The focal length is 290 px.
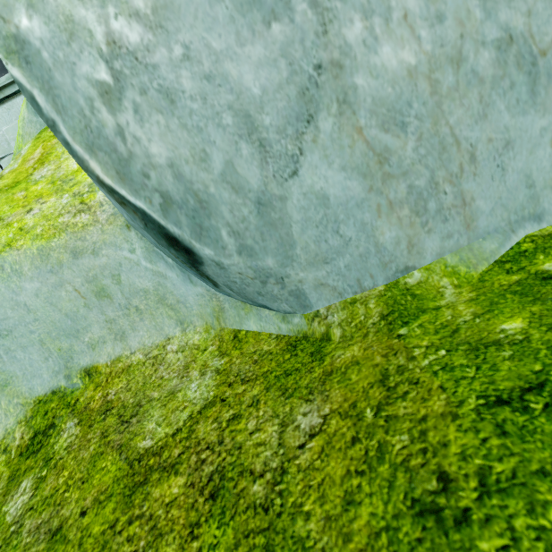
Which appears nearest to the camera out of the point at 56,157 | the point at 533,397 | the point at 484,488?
the point at 484,488

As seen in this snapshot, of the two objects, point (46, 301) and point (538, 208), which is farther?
point (46, 301)

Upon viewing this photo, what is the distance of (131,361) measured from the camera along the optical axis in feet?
3.85

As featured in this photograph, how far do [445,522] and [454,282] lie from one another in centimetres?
57

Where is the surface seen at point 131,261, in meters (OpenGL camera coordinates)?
(-0.61, 0.06, -1.22)

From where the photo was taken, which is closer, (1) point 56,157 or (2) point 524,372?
(2) point 524,372

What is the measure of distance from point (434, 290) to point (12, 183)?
2.17 meters

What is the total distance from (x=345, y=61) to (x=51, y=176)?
1.66 meters

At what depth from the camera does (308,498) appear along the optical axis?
1.96 ft

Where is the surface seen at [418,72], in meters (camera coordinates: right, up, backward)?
(0.35, 0.51, -0.72)

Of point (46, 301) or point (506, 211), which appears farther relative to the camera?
point (46, 301)

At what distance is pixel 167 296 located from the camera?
122cm

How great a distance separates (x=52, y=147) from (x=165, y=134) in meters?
1.51

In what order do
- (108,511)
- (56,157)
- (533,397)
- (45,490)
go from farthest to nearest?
(56,157) > (45,490) > (108,511) > (533,397)

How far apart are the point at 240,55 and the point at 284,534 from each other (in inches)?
43.3

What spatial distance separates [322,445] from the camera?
2.14 ft

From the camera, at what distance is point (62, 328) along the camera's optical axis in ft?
3.93

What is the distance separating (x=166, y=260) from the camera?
1.19m

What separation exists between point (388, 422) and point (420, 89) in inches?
31.7

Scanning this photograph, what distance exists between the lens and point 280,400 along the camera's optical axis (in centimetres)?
80

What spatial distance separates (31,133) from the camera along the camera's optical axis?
3857 millimetres

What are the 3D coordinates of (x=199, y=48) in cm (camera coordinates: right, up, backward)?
(-20, 58, -74)

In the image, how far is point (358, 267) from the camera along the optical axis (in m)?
0.87
